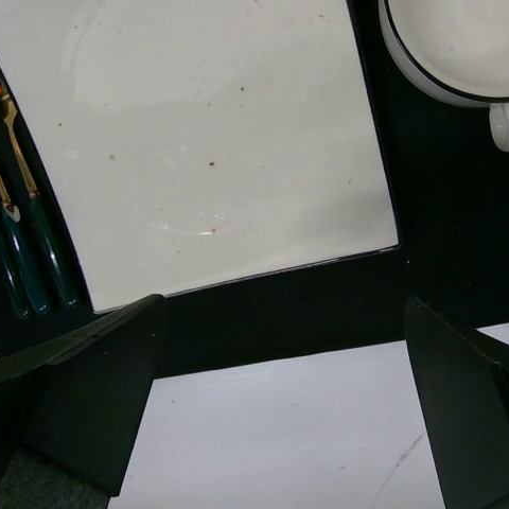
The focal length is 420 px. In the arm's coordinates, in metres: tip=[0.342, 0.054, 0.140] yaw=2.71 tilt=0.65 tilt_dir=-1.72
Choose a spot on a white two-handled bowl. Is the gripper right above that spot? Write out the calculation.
White two-handled bowl: at (494, 55)
Spot straight below the gripper: (327, 241)
Offset right in the picture ≈ 0.085 m
Offset up in the picture ≈ 0.102 m
Picture right, in the arm's axes = (cos(yaw), sin(yaw)) = (cos(2.71), sin(2.71)) = (-0.908, 0.418)
Picture up, in the arm's axes = (-sin(yaw), cos(yaw)) = (-0.418, -0.908)
Move = offset right * picture right + offset up * picture up = 0.085 * (-0.908, 0.418) + 0.102 * (-0.418, -0.908) = (-0.120, -0.057) m
Goal = tip + move = (0.342, 0.054) + (-0.120, -0.057) = (0.222, -0.003) m
Distance to move = sqrt((-0.120)^2 + (-0.057)^2) = 0.133 m
Lined up (within 0.02 m)? 0.133 >= 0.02, so no
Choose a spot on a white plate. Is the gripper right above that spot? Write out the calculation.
White plate: at (202, 129)
Spot straight below the gripper: (327, 241)
Offset right in the picture ≈ -0.078 m
Offset up in the picture ≈ 0.065 m
Picture right, in the arm's axes = (cos(yaw), sin(yaw)) = (cos(2.71), sin(2.71)) = (-0.908, 0.418)
Picture up, in the arm's axes = (-sin(yaw), cos(yaw)) = (-0.418, -0.908)
Move = offset right * picture right + offset up * picture up = -0.078 * (-0.908, 0.418) + 0.065 * (-0.418, -0.908) = (0.044, -0.092) m
Goal = tip + move = (0.342, 0.054) + (0.044, -0.092) = (0.386, -0.038) m
Distance to move = sqrt(0.044^2 + (-0.092)^2) = 0.102 m
Lined up (within 0.02 m)? 0.102 >= 0.02, so no
